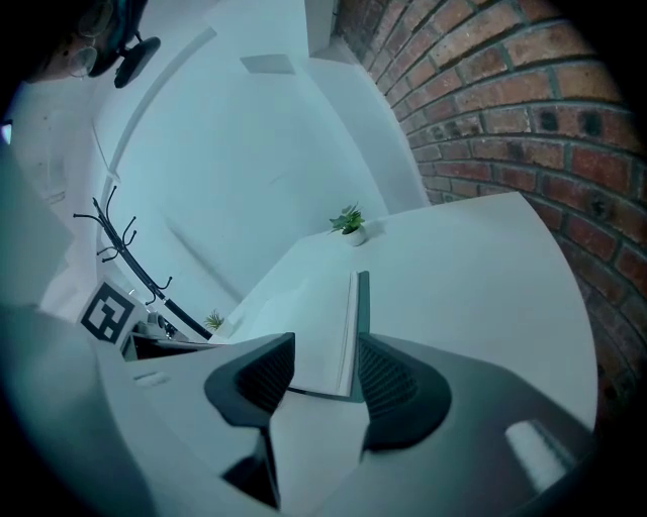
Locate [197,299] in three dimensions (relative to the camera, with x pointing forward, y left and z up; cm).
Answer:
(106.2, 104.5, -36.6)

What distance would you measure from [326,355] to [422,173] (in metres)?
0.706

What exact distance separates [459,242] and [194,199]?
1157mm

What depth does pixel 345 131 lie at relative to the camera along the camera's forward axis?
503 millimetres

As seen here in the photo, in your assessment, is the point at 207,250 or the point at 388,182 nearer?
the point at 388,182

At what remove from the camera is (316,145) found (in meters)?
0.631

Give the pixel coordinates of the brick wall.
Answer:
(505,110)

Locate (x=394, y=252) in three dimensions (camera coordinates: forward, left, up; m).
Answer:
(0.288, -0.147, 0.007)

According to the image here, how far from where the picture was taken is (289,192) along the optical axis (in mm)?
733

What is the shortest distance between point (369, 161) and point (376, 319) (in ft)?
1.939

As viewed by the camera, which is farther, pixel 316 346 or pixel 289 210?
pixel 289 210

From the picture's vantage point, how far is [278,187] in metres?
0.721

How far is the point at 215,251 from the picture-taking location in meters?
0.879

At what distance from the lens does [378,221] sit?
1.406ft

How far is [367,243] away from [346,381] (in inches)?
11.69

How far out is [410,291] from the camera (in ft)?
0.667

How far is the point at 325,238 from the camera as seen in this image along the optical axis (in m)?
0.565

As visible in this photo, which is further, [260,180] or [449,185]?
[260,180]
